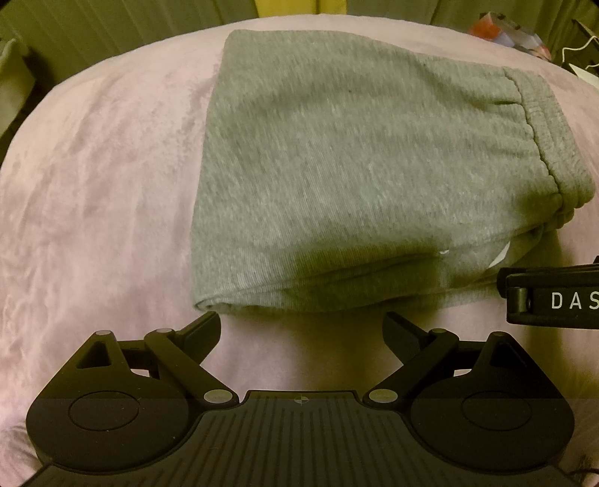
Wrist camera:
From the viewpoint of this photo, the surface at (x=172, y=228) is 9 in away.
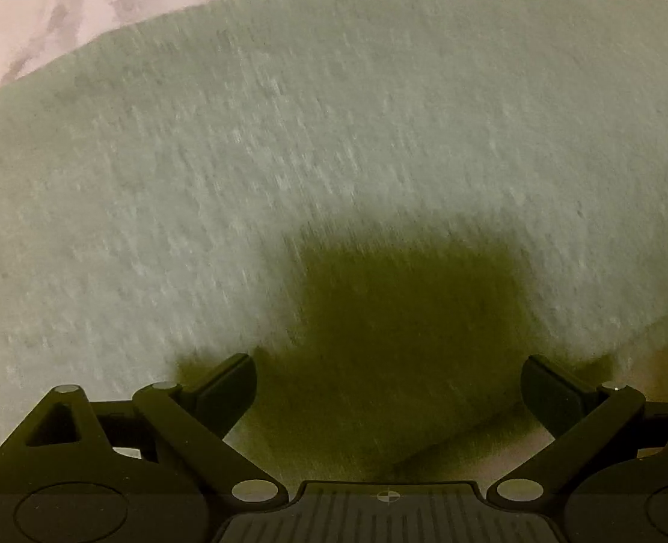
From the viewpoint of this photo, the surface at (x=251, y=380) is 5 in away.
